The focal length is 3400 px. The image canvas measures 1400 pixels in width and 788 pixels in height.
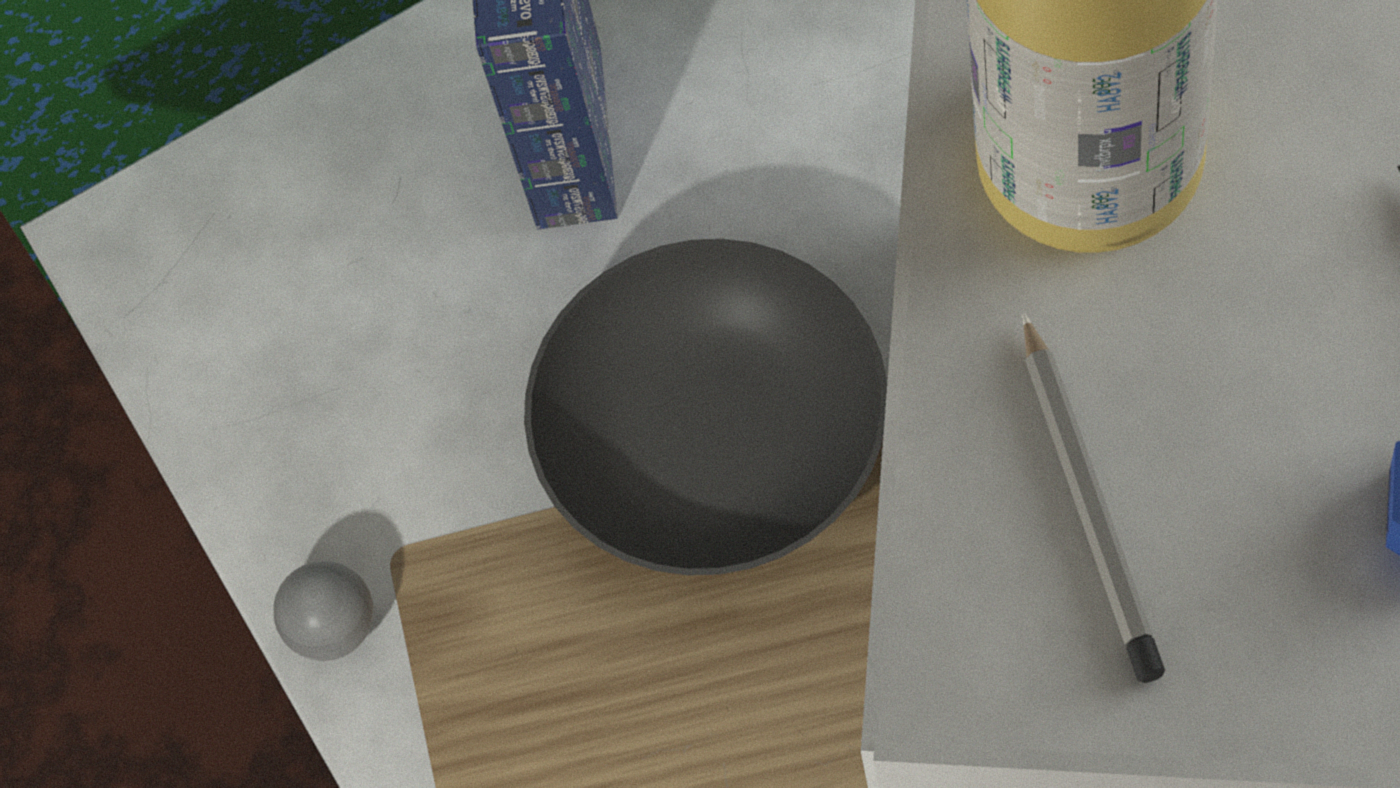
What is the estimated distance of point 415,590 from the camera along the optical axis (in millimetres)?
1500

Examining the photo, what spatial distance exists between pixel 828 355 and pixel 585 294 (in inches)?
4.37

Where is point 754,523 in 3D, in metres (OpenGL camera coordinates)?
(0.024, -0.057, -1.489)

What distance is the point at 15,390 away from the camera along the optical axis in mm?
2320

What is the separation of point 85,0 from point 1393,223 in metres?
0.907

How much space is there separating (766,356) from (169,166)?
0.994 feet

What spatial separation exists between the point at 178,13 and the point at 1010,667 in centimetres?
94.3

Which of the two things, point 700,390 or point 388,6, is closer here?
point 700,390

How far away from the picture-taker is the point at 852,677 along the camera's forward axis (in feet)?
4.801

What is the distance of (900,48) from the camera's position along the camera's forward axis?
158.3 centimetres

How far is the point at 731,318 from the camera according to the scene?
60.00 inches

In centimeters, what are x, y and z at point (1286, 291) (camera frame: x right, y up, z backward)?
(16.3, 2.8, -94.5)

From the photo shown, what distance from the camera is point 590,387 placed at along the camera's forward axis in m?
1.515

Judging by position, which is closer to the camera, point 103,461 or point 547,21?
point 547,21

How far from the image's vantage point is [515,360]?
5.052 ft

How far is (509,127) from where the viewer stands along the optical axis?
1.472 m

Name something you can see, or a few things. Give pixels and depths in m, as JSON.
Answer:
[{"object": "bowl", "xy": [705, 407], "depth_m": 1.516}, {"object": "ball", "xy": [323, 610], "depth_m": 1.456}]

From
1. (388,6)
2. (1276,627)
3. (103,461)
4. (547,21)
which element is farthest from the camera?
(103,461)
